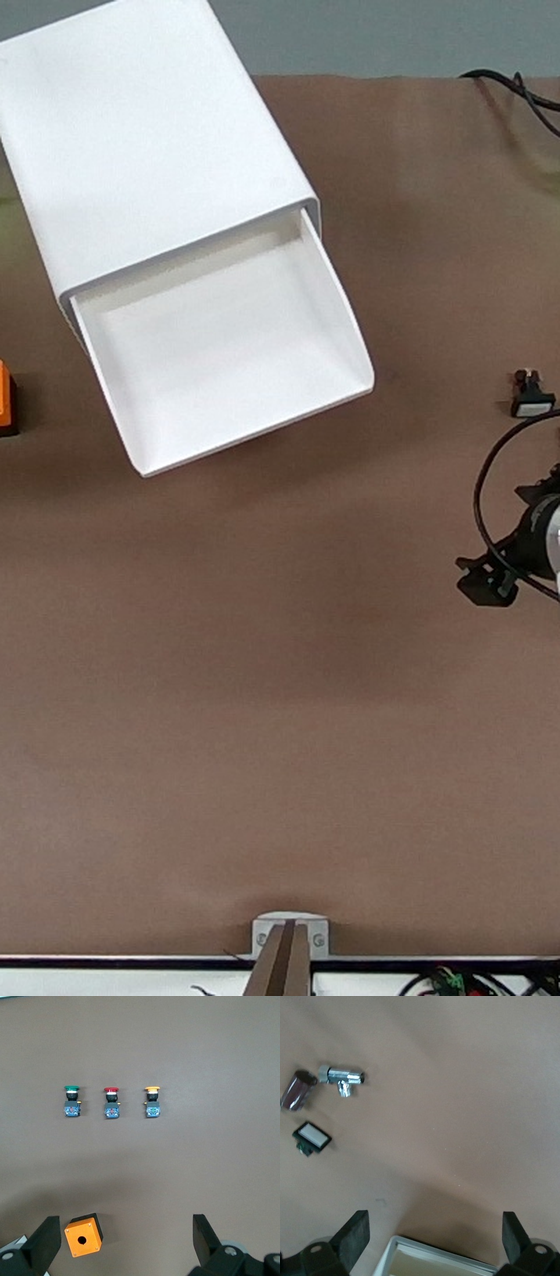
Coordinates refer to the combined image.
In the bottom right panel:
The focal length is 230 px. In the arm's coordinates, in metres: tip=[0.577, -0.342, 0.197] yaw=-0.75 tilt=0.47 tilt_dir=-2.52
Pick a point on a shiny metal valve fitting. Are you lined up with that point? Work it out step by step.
Shiny metal valve fitting: pixel (342, 1077)
Spot straight below the gripper: (455, 1108)
Gap right in the image ≈ -0.154 m
Gap up in the image ≈ 0.052 m
Image right, in the arm's axes = (cos(yaw), sin(yaw)) = (cos(-0.75), sin(-0.75)) = (0.732, -0.682)
Image up, in the arm's axes = (-sin(yaw), cos(yaw)) = (0.682, 0.732)
Move = gap right × image right + gap up × image up = -0.154 × (0.732, -0.682) + 0.052 × (0.682, 0.732) = (-0.077, 0.143) m
Target = tip + move = (0.577, -0.342) + (-0.077, 0.143) = (0.500, -0.199) m
Distance to move = √((-0.077)² + 0.143²) = 0.162 m
Lined up (within 0.02 m)? 0.162 ≥ 0.02, so no
